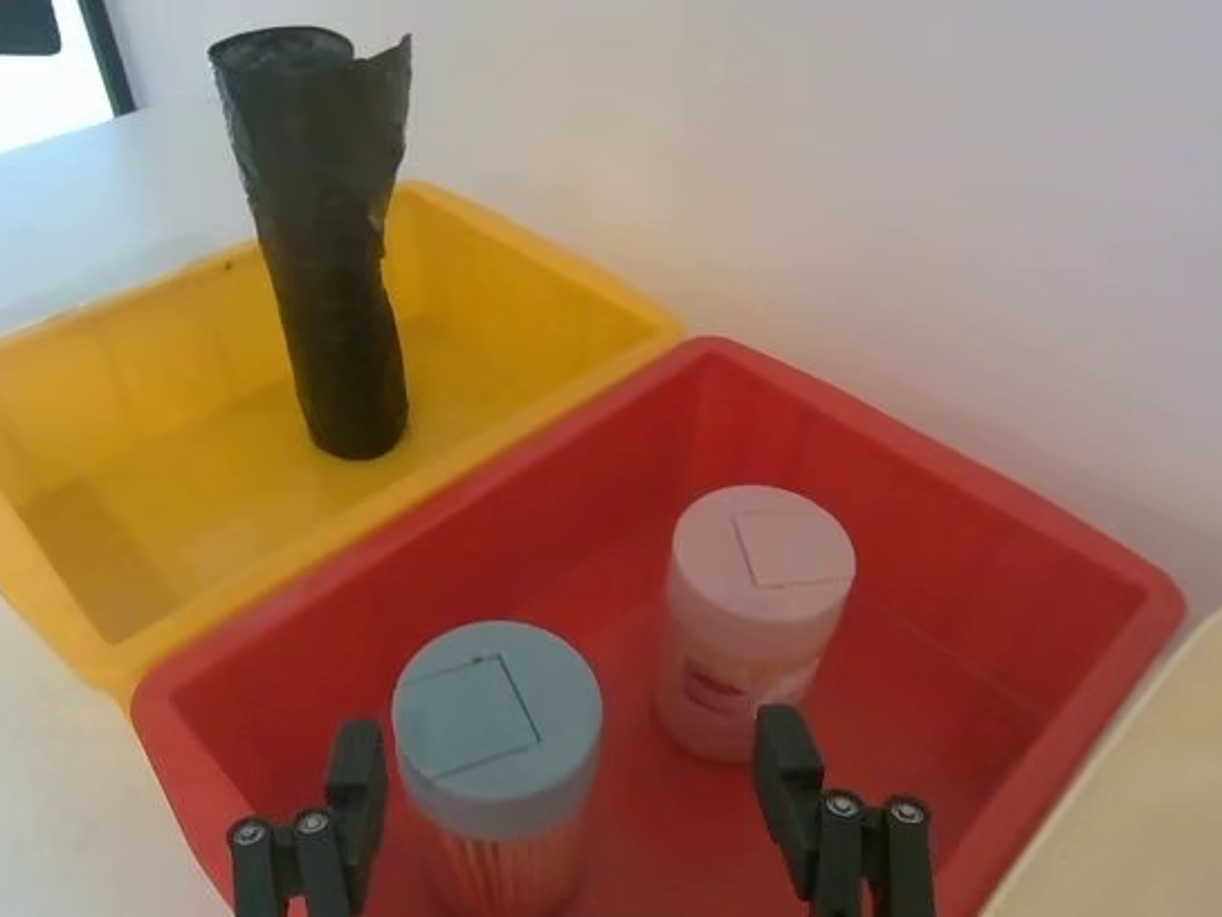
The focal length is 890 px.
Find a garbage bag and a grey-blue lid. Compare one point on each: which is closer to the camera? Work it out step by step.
Garbage bag: at (315, 113), depth: about 27.6 cm
Grey-blue lid: at (495, 697), depth: about 20.3 cm
Compare the depths: 20.3 < 27.6
Closer to the camera: grey-blue lid
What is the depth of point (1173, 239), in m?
0.267
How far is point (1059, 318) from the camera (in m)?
0.306
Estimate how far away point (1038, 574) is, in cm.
27.8
